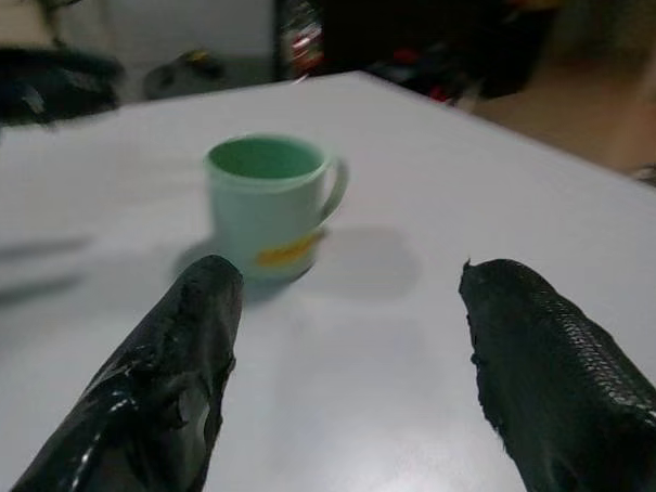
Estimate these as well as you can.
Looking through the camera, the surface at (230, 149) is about 31 centimetres away.
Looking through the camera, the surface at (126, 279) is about 30 centimetres away.
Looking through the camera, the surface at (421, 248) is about 35 centimetres away.
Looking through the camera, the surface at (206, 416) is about 7 centimetres away.
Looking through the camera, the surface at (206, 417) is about 7 centimetres away.
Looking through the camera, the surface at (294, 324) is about 28 centimetres away.
